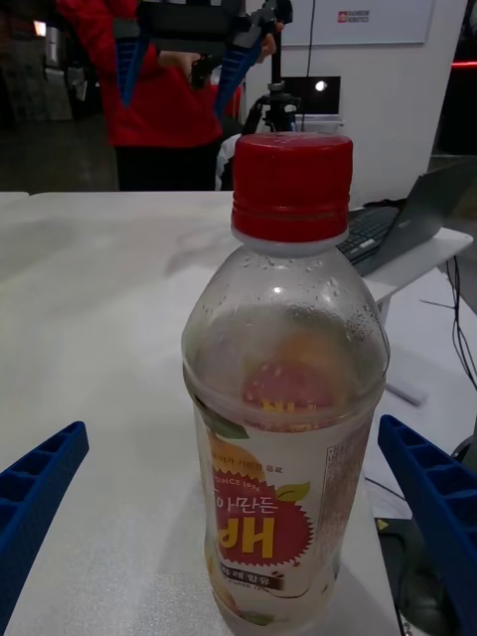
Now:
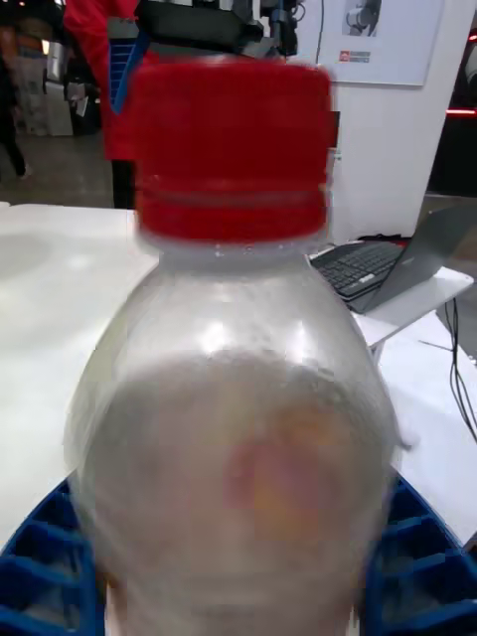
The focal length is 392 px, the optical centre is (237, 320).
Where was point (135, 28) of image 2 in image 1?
[137, 27]
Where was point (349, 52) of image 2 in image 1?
[347, 12]
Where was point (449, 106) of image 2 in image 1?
[454, 59]
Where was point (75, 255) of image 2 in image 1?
[96, 237]
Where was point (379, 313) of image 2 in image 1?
[378, 275]
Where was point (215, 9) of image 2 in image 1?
[206, 6]
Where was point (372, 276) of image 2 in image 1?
[371, 241]
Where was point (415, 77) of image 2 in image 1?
[416, 34]
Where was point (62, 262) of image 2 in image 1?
[86, 244]
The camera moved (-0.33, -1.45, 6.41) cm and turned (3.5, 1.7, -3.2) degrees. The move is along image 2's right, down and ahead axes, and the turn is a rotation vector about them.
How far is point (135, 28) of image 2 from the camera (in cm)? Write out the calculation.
Same point in image 1: (137, 27)
Lens distortion: small
Without the rotation = (137, 27) rotated by (-3.5, -1.7, 3.2) degrees = (144, 56)
Shift in y = 56 - 28 = 28 px
Pixels from centre = 56 - 320 = -264 px
Depth = (focal length * move down - pixels from centre * move ahead) / shift = (392 * (-1.45) - (-264) * 6.41) / 28 = (-568.4 - (-1692.24)) / 28 = 1123.84 / 28 = 40.1 cm
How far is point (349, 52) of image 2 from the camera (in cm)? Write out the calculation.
Same point in image 1: (347, 12)
Lens distortion: small
Without the rotation = (347, 12) rotated by (-3.5, -1.7, 3.2) degrees = (346, 57)
Shift in y = 57 - 52 = 5 px, too small to triangulate
Depth: about 210.0 cm
